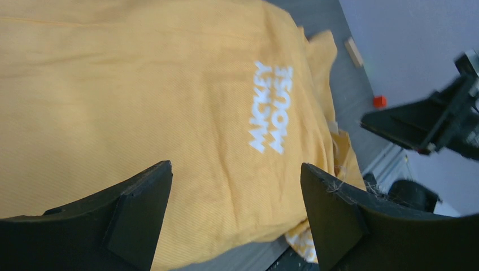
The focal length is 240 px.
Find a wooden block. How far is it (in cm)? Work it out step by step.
Pixel: (351, 48)
Edge pixels: (347, 39), (360, 66)
Apparent span = sqrt((360 - 347)^2 + (66 - 39)^2) = 30 px
True span ≈ 7.8 cm
Distance from the camera = focal length * true span / apparent span = 240 * 7.8 / 30 = 62.4 cm
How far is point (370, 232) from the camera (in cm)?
7.0
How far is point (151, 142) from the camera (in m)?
0.250
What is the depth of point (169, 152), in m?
0.260
